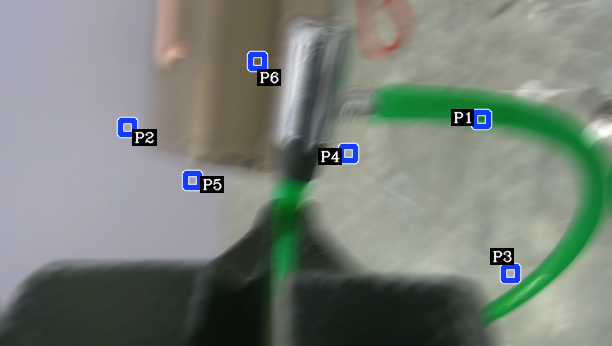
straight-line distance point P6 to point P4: 189 mm
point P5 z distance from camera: 698 mm
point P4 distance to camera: 483 mm
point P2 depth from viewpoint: 592 mm
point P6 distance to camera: 431 mm
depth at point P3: 327 mm
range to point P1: 120 mm
